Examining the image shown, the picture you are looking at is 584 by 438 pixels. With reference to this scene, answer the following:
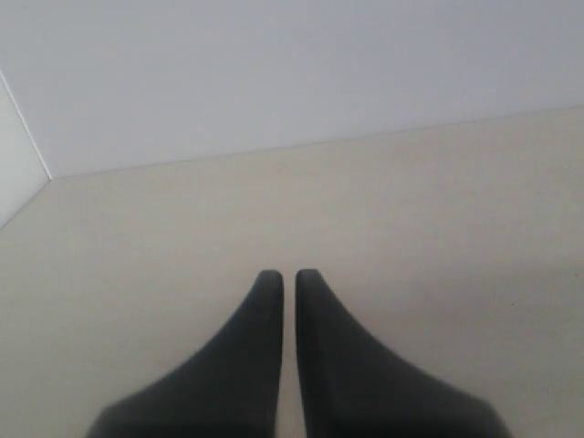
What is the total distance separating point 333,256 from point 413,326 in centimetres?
11.2

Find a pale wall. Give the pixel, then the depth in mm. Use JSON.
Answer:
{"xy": [275, 74], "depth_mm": 646}

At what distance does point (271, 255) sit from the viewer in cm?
46.3

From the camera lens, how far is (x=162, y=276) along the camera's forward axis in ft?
1.521

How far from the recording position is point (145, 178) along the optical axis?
27.12 inches

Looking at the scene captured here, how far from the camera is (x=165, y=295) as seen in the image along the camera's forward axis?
1.433ft

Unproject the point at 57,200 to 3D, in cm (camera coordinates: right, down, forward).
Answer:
(-34.6, 0.2, 67.4)

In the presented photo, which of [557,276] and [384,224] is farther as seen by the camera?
[384,224]

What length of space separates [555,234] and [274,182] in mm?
330

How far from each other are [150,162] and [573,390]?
623 mm

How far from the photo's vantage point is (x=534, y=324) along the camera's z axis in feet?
1.112

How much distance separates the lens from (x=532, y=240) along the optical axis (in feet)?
1.376

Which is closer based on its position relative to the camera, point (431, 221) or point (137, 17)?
point (431, 221)

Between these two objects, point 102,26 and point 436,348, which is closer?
point 436,348

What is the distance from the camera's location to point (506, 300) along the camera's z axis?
0.361 meters

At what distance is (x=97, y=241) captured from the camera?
550mm

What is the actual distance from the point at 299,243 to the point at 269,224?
58 mm

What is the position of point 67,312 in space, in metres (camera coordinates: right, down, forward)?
(-0.216, 0.110, 0.440)
